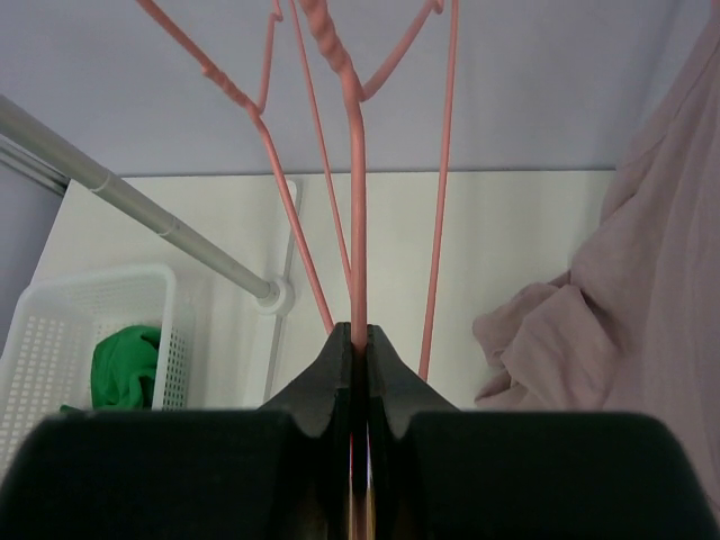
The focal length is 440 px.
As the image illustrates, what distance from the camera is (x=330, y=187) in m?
0.66

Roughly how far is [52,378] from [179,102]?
0.44 m

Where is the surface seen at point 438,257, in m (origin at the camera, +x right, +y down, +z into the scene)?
(0.099, -0.024, 0.591)

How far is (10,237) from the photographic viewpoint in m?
0.79

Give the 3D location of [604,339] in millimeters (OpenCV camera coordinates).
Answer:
(249, 67, 454)

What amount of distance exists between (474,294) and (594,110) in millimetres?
251

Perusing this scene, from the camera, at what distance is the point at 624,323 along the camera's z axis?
17.27 inches

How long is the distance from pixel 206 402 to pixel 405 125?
0.46 m

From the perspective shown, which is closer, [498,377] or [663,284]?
[663,284]

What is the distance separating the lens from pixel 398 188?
0.65m

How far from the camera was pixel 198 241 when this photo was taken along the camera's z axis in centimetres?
43.8

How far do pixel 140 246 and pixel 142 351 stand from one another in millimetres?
251

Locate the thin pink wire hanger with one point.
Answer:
[358,225]

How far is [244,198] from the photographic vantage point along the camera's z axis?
0.72m

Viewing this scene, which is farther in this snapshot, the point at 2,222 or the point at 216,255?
the point at 2,222

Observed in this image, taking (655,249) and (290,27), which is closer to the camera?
(655,249)

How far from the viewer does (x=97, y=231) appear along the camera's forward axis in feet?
2.55

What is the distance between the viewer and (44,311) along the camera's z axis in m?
0.64
